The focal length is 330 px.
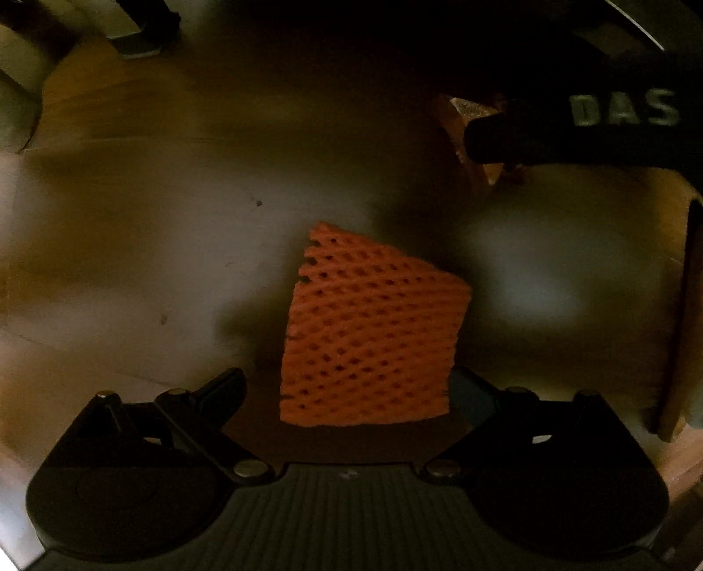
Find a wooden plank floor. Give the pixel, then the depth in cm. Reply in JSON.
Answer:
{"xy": [131, 272], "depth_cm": 14.8}

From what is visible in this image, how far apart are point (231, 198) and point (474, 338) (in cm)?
14.4

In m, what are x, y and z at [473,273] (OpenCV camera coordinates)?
(0.066, -0.009, 0.163)

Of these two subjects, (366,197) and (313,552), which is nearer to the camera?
(313,552)

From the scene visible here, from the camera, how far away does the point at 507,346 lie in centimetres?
16.8

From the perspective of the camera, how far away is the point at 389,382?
0.138 m

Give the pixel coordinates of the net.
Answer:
[371,330]

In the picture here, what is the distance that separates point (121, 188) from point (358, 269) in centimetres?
13.7

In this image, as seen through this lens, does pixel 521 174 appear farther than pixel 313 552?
Yes

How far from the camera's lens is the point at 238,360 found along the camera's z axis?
0.157 metres

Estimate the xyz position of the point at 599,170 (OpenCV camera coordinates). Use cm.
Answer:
(17.1, -8.2, 16.3)

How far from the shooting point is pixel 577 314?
0.172 meters

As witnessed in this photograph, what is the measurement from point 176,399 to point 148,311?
8.4 centimetres

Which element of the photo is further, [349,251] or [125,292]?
[125,292]

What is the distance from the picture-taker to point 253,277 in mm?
154

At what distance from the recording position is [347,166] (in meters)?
0.152

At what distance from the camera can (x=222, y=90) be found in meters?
0.143

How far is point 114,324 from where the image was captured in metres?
0.150

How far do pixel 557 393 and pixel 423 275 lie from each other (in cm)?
13.5
